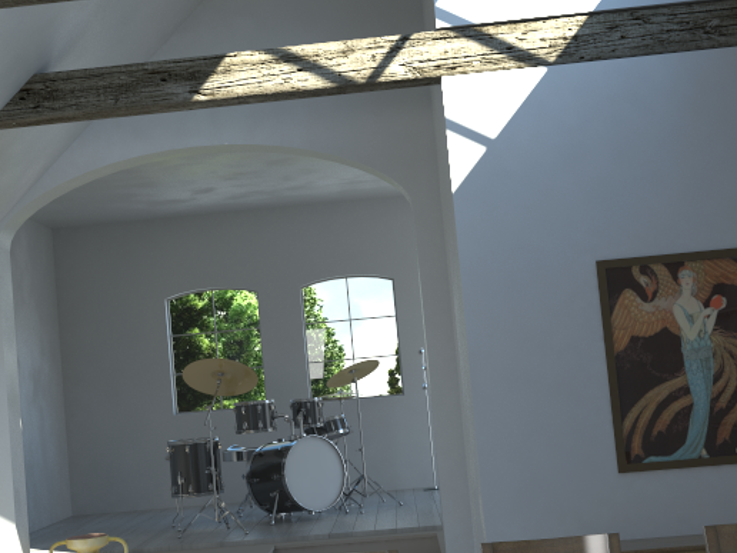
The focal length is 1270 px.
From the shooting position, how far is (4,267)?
785 centimetres

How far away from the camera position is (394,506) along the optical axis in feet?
35.9

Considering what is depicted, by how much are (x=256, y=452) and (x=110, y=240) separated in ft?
11.0

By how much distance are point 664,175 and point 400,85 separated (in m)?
1.40

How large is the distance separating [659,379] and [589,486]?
0.63m

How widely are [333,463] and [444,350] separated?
3239 millimetres

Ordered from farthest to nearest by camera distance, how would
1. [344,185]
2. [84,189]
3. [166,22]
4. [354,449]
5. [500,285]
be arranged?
[354,449]
[344,185]
[84,189]
[166,22]
[500,285]

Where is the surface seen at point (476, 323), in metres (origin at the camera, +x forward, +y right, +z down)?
(6.34, 0.53, 0.23)

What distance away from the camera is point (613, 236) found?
637 cm

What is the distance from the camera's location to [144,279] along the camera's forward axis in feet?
42.2

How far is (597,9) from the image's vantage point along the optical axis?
6.47m

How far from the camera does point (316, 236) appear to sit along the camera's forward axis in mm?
12881

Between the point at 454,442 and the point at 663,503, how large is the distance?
1.60m

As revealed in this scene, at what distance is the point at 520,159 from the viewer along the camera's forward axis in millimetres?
6409

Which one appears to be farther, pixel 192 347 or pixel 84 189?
pixel 192 347

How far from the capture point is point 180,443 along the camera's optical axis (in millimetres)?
10411

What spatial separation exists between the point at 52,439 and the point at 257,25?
593 centimetres

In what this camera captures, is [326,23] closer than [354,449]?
Yes

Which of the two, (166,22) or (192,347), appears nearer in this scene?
(166,22)

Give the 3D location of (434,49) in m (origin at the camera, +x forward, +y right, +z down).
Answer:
(6.48, 0.33, -1.15)

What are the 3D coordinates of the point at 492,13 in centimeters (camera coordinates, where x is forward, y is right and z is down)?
(648, 62, -133)

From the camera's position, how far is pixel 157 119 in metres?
7.76

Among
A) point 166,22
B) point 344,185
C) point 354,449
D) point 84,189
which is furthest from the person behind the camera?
point 354,449
